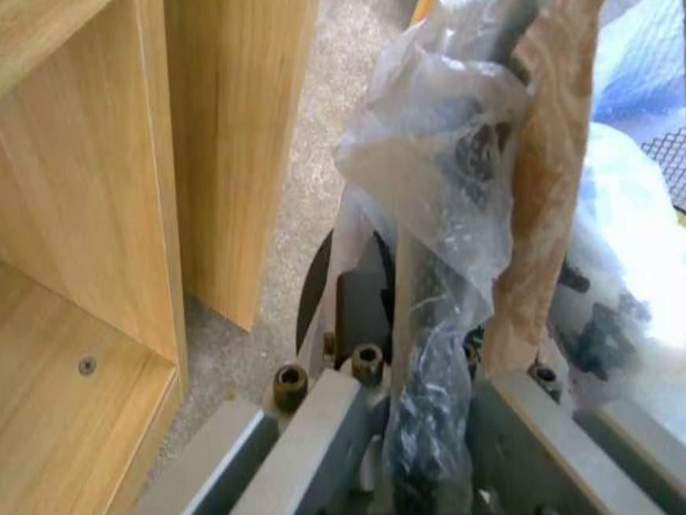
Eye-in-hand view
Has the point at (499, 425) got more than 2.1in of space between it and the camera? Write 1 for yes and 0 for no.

1

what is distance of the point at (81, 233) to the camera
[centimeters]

28.3cm

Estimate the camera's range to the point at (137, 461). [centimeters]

36.8cm

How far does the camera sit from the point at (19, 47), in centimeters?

11.0cm

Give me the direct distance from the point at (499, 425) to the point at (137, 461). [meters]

0.384m

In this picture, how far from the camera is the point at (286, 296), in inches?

22.7in

